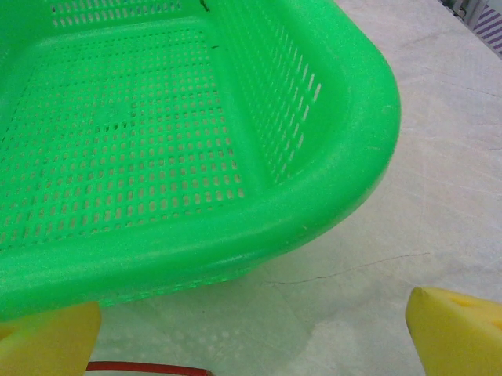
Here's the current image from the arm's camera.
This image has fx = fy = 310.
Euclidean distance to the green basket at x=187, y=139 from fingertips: 15.3 centimeters.
